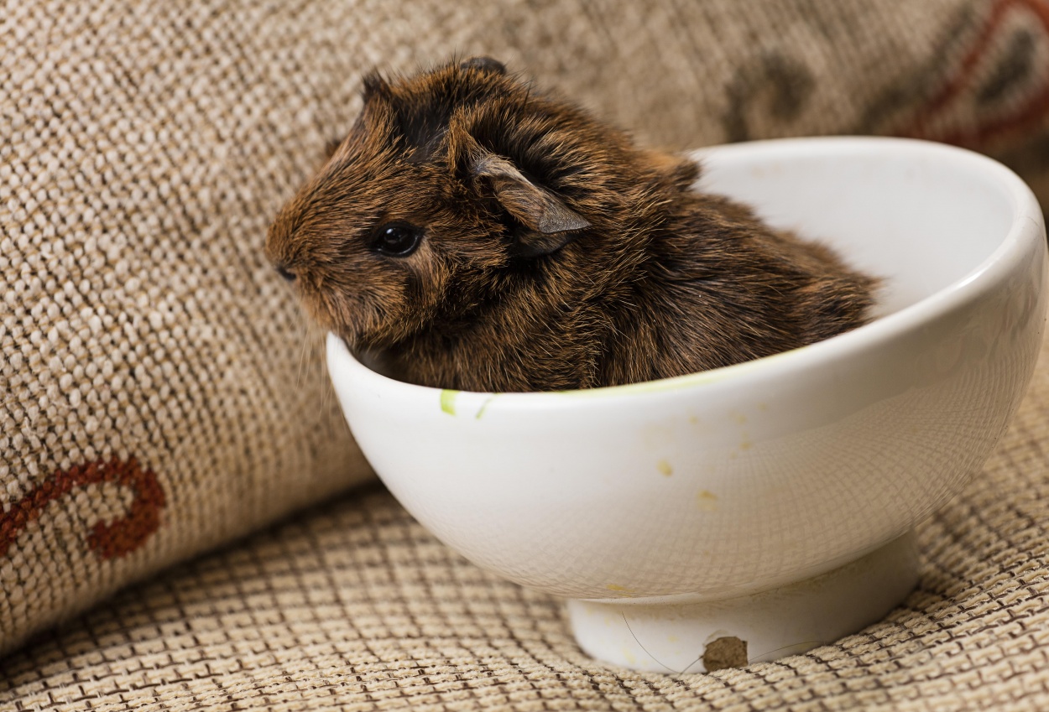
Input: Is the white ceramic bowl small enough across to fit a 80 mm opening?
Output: no
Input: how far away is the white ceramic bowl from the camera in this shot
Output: 247 mm
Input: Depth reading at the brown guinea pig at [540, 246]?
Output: 291 mm
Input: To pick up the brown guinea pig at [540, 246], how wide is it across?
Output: 57 mm
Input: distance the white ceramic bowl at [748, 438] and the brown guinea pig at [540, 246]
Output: 65 mm
